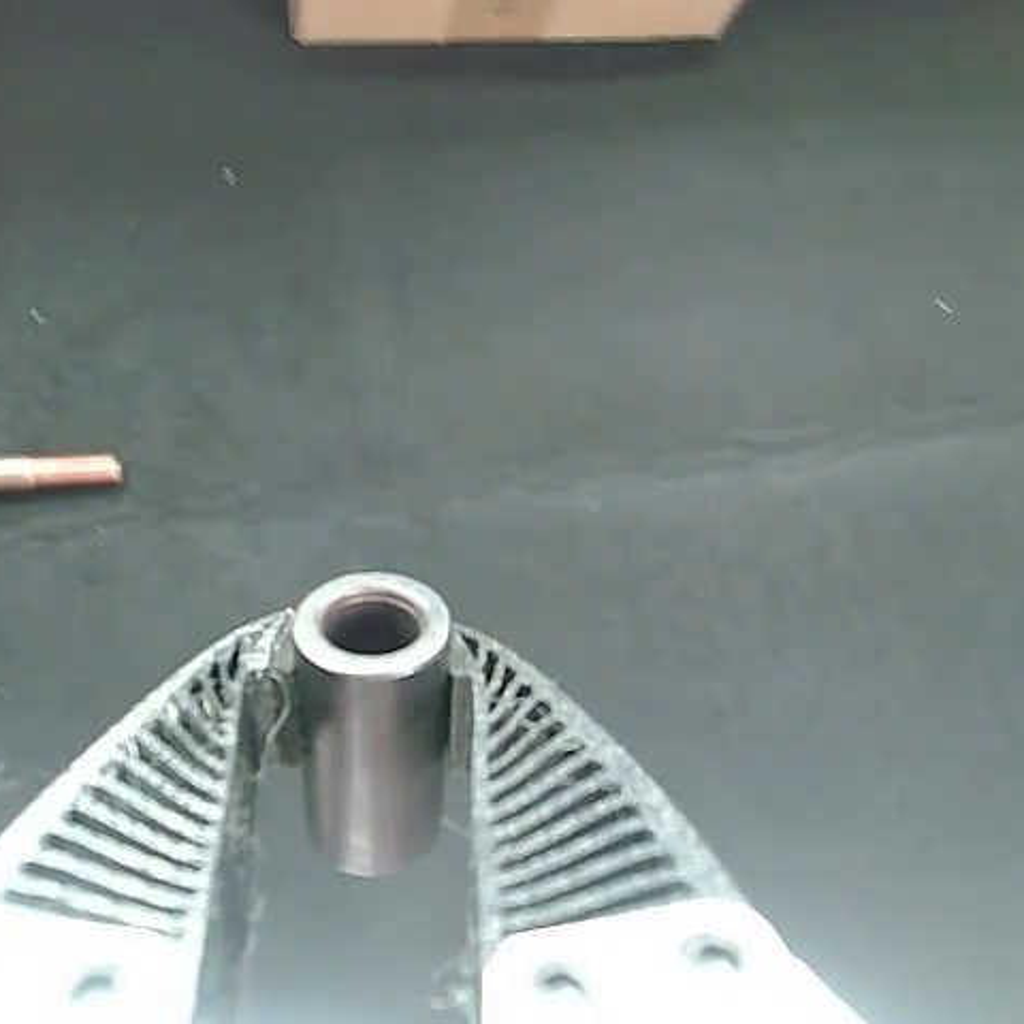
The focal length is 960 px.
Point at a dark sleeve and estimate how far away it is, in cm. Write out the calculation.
Location: (374, 771)
Edges: (362, 876), (377, 573)
Apparent size = √((377 − 362)² + (876 − 573)²) = 303 px
Real size ≈ 4.4 cm
Depth = focal length × real size / apparent size = 960 × 4.4 / 303 = 13.9 cm
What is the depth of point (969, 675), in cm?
36.3
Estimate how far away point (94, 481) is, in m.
0.336
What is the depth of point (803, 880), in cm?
33.5
